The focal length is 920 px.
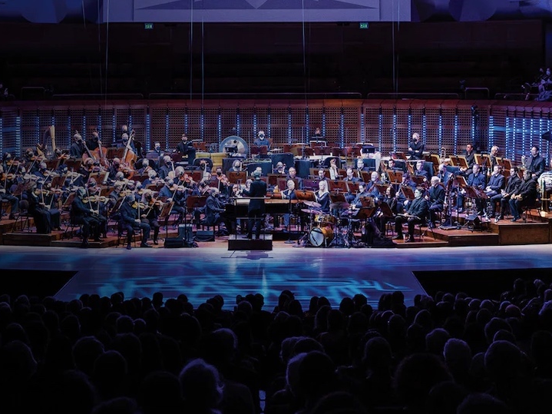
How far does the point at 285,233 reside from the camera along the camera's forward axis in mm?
19626

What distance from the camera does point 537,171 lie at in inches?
792

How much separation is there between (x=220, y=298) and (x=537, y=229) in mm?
11162

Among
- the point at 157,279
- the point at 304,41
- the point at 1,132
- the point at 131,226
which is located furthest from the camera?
the point at 304,41

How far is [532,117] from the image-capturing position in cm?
2310

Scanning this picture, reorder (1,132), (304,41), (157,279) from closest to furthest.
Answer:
1. (157,279)
2. (1,132)
3. (304,41)

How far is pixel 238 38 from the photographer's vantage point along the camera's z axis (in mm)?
30291

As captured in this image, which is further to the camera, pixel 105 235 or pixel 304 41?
pixel 304 41

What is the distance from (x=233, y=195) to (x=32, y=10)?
43.4 ft

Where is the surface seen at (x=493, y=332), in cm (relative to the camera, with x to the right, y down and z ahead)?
(170, 98, 719)

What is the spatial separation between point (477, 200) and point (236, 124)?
10.2m

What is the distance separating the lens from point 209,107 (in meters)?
27.8

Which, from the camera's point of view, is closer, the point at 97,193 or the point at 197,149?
the point at 97,193

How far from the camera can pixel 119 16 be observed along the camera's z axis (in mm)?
29067

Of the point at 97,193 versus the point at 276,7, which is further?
the point at 276,7

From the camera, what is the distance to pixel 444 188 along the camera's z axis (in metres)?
20.2

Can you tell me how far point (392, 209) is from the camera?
19092 millimetres

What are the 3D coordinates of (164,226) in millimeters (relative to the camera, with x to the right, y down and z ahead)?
(-2487, 429, 20487)

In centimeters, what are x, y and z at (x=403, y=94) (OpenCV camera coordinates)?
(385, -339, 2777)

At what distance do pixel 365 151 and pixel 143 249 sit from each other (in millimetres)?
8212

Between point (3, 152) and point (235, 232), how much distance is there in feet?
30.0

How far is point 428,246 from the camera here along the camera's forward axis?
18846 mm

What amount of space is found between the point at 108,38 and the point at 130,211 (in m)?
13.0
